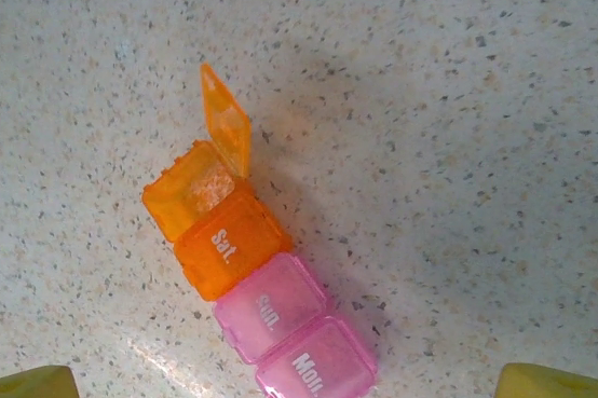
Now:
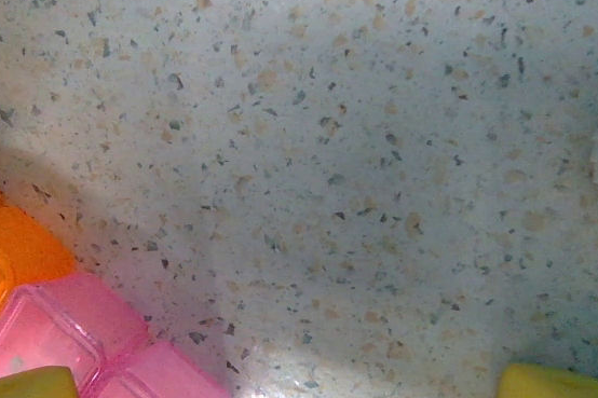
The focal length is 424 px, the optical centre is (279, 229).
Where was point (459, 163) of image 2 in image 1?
[559, 238]
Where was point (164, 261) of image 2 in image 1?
[349, 252]
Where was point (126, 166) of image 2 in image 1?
[341, 187]
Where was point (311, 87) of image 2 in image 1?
[477, 172]
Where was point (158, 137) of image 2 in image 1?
[368, 175]
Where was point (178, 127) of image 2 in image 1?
[384, 173]
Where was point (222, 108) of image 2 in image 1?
[417, 169]
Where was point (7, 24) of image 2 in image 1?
[286, 83]
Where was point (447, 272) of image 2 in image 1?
[537, 301]
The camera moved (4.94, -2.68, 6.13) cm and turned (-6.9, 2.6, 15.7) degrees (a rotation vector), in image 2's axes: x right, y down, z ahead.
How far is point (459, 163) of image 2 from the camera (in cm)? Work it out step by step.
Same point in image 1: (559, 238)
Lens distortion: small
With the camera's turn undone = (559, 238) rotated by (6.9, -2.6, -15.7) degrees = (522, 115)
Disparity in x = 522 - 459 = 63 px
Pixels from centre = 522 - 279 = 243 px
Depth = (focal length * move right - pixels from centre * move ahead) / disparity = (424 * 4.94 - 243 * 6.13) / 63 = (2094.56 - 1489.59) / 63 = 604.97 / 63 = 9.6 cm
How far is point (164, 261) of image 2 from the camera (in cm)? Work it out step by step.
Same point in image 1: (349, 252)
Lens distortion: small
With the camera's turn undone = (349, 252) rotated by (6.9, -2.6, -15.7) degrees = (326, 184)
Disparity in x = 326 - 164 = 162 px
Pixels from centre = 326 - 279 = 47 px
Depth = (focal length * move right - pixels from centre * move ahead) / disparity = (424 * 4.94 - 47 * 6.13) / 162 = (2094.56 - 288.11) / 162 = 1806.45 / 162 = 11.2 cm
